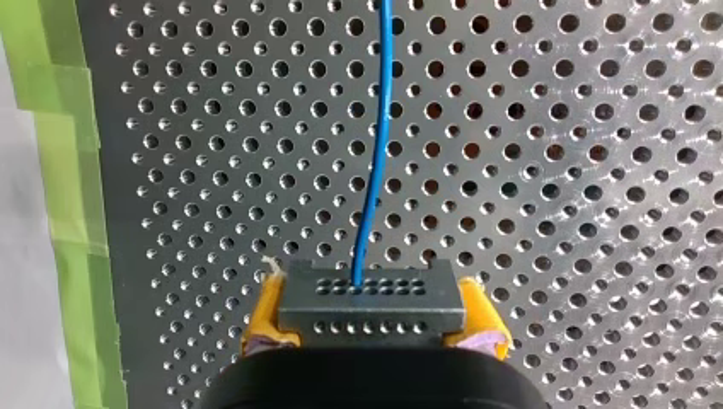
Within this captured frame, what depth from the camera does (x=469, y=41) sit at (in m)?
0.25

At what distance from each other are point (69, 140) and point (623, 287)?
1.062 ft

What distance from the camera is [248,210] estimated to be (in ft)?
0.98

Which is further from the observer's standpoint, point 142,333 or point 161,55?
point 142,333

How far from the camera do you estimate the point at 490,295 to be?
0.942ft

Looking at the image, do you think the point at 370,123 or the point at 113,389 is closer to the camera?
the point at 370,123

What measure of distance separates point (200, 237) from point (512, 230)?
0.18 metres

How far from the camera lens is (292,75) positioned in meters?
0.27

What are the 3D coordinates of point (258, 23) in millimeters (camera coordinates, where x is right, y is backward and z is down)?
(-54, -264, -100)

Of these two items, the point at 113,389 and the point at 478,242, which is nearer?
the point at 478,242

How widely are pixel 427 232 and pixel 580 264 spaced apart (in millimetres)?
83

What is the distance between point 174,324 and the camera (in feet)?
1.10

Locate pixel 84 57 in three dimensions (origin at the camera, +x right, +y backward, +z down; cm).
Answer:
(-15.5, -28.7, -9.0)

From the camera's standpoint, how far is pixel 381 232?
28.7cm

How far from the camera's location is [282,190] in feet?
0.95

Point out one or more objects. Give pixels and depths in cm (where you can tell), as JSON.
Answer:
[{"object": "green tape", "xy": [69, 171], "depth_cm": 31.2}, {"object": "grey connector", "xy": [372, 299], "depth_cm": 11.3}, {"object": "blue cable", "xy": [375, 154]}, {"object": "perforated bench", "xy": [553, 171], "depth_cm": 26.0}]

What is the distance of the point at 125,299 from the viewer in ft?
1.10

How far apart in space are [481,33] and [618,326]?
0.563 feet
